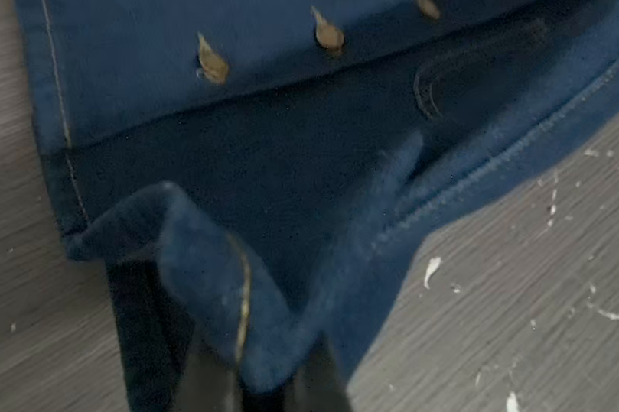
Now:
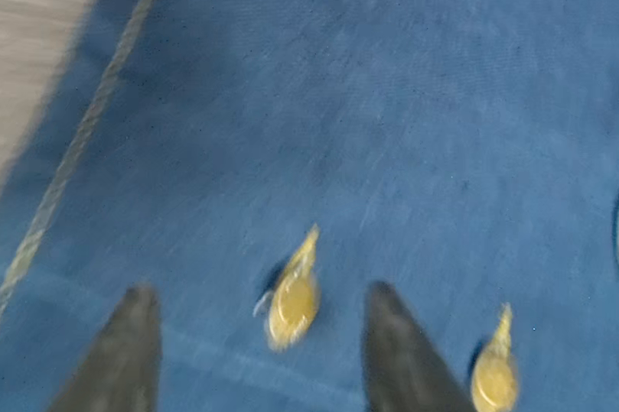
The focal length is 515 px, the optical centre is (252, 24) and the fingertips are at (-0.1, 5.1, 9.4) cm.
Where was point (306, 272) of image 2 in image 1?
[209, 49]
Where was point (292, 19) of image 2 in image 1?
out of view
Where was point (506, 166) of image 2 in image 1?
out of view
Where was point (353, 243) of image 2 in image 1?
[221, 26]
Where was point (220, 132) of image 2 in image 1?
[122, 23]
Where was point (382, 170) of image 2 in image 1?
out of view
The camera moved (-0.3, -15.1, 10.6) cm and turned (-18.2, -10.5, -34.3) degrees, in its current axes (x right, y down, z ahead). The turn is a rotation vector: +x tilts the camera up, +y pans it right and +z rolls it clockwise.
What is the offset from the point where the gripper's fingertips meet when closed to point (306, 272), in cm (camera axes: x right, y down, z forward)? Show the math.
Match in image 1: (209, 49)
Lens distortion: small
Corrected for the turn = (209, 49) rotated by (18.2, 10.5, 34.3) degrees = (342, -110)
Parallax in y = -110 − 272 = -382 px
Pixels from centre = -110 − 24 = -134 px
Depth = (focal length × move down − pixels from centre × move ahead) ÷ parallax = (515 × (-15.1) − (-134) × 10.6) ÷ (-382) = (-7776.5 − (-1420.4)) ÷ (-382) = -6356.1 ÷ (-382) = 16.6 cm
Right of the camera ≈ 1.7 cm
Down from the camera ≈ 7.5 cm
From the fingertips = (right, down, depth) − fingertips = (1.7, 7.5, 16.6) − (-0.1, 5.1, 9.4) = (1.8, 2.4, 7.2) cm
Would closing now pinch that exact spot? no
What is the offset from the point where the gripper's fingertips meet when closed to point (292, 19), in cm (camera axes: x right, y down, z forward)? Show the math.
Match in image 1: out of view, so can't triangulate
Depth by eye ≈ 16.8 cm
Right of the camera = (x − centre x) × depth ÷ focal length = (292 − 252) × 16.8 ÷ 515 = 1.3 cm
Down from the camera = (y − centre y) × depth ÷ focal length = (19 − 24) × 16.8 ÷ 515 = -0.2 cm
From the fingertips = (right, down, depth) − fingertips = (1.3, -0.2, 16.8) − (-0.1, 5.1, 9.4) = (1.4, -5.3, 7.4) cm
Would closing now pinch that exact spot? no
